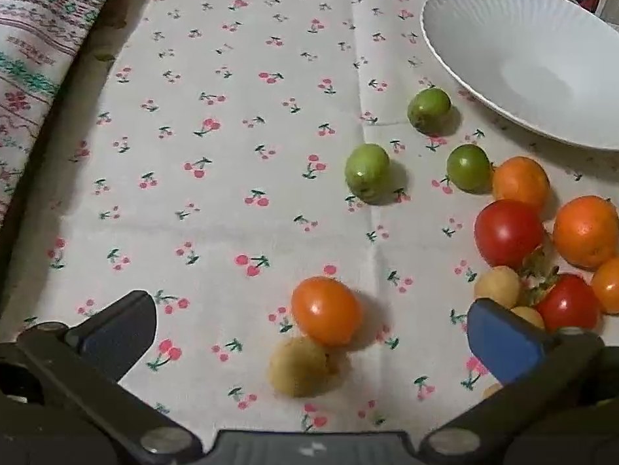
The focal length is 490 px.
Regarding the picture, is the orange tomato near x=328, y=313 down or up from the red tomato near x=510, y=230? down
State whether the orange tomato near x=328, y=313 lies to the right or left of the white ribbed plate near x=531, y=53 as seen in the image. left
Would a person carrying the red tomato near x=510, y=230 over to the orange tomato near x=328, y=313 have to move it toward the right or the left side of the photo? left
Is the red tomato near x=510, y=230 farther from the camera than the white ribbed plate near x=531, y=53? Answer farther if so, closer if not. closer
The white ribbed plate near x=531, y=53 is the goal; which way does the orange tomato near x=328, y=313 move relative to the camera: farther or closer? farther
Is the orange tomato near x=328, y=313 too wide to fit between the fingers when they open to 0.6 inches? yes
